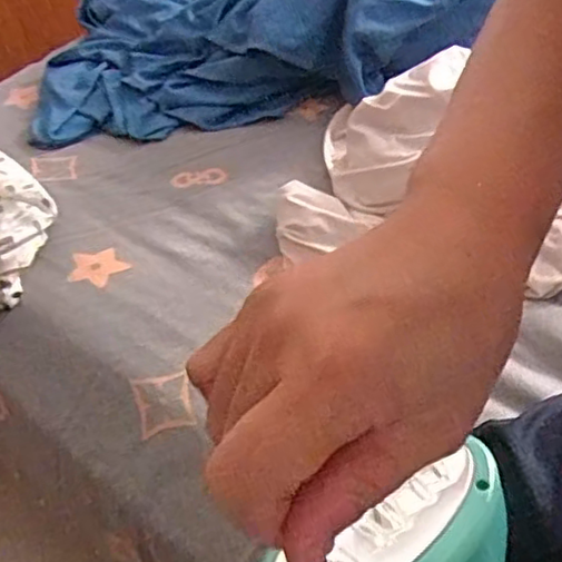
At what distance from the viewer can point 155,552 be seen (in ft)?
1.72

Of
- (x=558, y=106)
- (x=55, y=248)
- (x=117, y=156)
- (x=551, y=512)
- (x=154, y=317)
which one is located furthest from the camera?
(x=117, y=156)

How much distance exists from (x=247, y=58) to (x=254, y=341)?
23.24 inches

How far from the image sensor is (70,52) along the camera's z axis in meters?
0.87

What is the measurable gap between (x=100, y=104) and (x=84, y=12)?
0.24m

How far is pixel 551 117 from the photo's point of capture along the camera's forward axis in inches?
10.27

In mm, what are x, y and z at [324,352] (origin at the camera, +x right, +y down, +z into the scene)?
(12, 18, 195)

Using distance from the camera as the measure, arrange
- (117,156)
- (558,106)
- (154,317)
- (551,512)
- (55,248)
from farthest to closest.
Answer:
1. (117,156)
2. (55,248)
3. (154,317)
4. (551,512)
5. (558,106)

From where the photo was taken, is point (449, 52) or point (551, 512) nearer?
point (551, 512)

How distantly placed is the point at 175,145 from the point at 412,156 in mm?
270

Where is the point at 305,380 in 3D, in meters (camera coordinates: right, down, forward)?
(0.007, 0.025, 0.193)

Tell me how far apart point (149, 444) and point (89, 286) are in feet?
0.51

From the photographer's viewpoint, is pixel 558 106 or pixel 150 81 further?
pixel 150 81

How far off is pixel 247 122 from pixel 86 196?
0.18 m

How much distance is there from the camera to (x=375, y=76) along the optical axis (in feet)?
2.38

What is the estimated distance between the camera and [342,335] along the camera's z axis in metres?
0.20

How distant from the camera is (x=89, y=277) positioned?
63.1 cm

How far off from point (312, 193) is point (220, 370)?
16.22 inches

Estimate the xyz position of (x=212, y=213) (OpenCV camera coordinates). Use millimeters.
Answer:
(-64, -65, 676)

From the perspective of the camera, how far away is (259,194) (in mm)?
682

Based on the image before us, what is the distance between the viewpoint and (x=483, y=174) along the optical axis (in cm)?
24.3

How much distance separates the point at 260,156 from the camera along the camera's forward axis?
72.4 centimetres

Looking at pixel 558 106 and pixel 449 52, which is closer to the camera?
pixel 558 106
